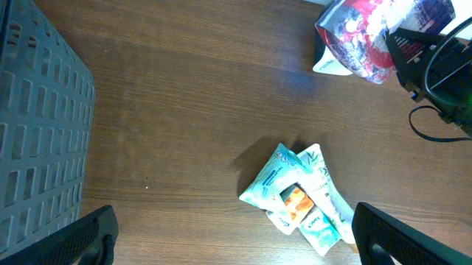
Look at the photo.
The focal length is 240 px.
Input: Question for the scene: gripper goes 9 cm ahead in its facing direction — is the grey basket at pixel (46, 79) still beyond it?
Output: Yes
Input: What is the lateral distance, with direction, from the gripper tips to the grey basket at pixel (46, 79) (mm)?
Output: Left 178 mm
